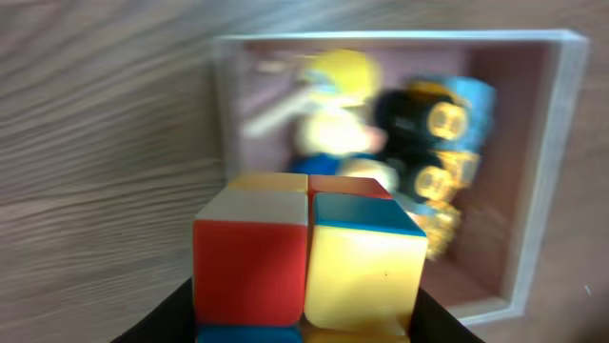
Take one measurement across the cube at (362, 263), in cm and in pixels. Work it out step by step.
Actual size ≈ 2.5 cm
Edge pixels: (310, 259), (421, 269)
Size in the image = √((421 − 310)² + (269 − 259)²) = 111 px
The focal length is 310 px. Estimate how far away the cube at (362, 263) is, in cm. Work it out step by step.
Depth = focal length × actual size ÷ size in the image = 310 × 2.5 ÷ 111 = 7.0 cm
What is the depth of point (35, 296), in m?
0.251
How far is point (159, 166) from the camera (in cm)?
23.9
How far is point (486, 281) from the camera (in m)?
0.244
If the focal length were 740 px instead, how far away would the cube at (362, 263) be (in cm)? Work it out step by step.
Depth = focal length × actual size ÷ size in the image = 740 × 2.5 ÷ 111 = 16.7 cm
